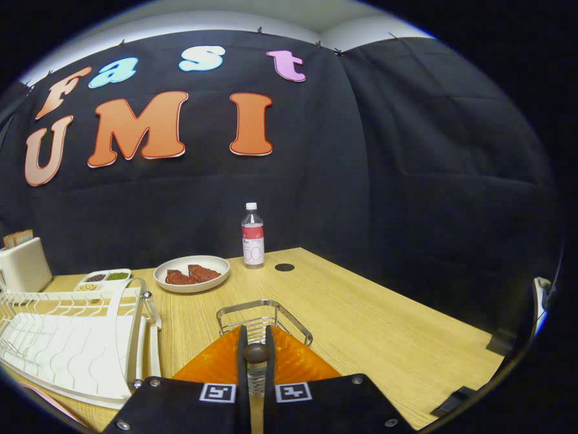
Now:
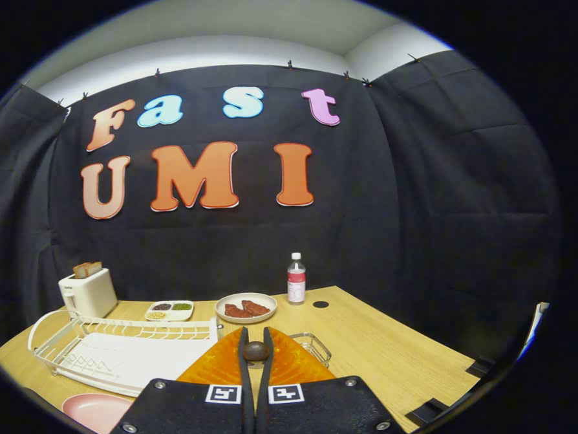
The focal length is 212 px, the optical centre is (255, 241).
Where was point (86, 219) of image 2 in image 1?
[27, 189]
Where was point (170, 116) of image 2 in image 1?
[122, 75]
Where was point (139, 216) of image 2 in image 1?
[75, 176]
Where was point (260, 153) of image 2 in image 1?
[214, 101]
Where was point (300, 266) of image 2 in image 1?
[256, 219]
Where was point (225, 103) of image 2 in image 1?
[182, 60]
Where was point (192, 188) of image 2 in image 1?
[133, 139]
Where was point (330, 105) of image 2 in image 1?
[296, 64]
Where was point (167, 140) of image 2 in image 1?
[114, 96]
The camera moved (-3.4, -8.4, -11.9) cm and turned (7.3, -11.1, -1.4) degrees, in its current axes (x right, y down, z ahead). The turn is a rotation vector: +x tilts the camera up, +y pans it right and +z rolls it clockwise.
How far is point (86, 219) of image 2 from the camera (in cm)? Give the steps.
Same point in image 1: (27, 189)
Lens distortion: too large to triangulate
Depth ≈ 72.0 cm
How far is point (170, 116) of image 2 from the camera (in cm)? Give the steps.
Same point in image 1: (122, 75)
Lens distortion: too large to triangulate
Depth ≈ 72.6 cm
